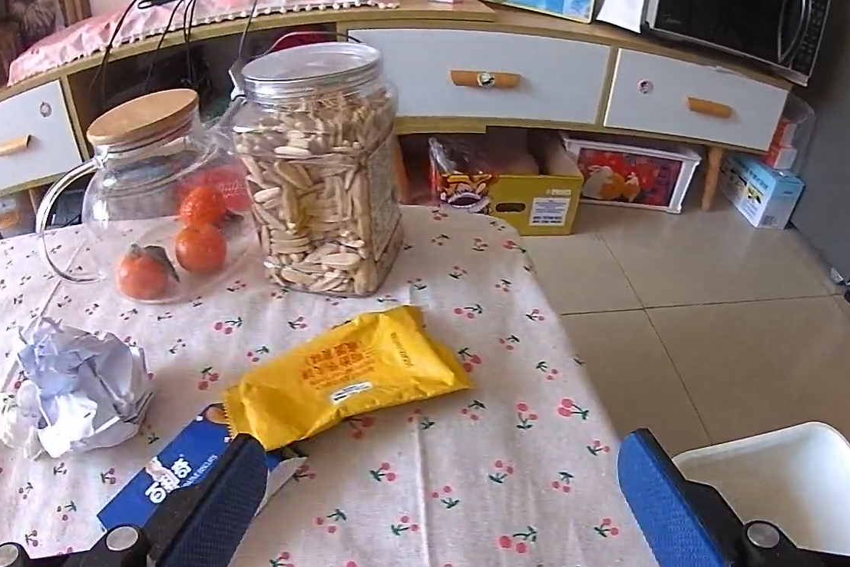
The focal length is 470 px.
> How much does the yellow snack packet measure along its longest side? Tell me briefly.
Probably 12.4 cm.
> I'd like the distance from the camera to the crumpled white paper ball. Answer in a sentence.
I'd say 19.7 cm.
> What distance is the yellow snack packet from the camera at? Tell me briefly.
Around 25.4 cm.
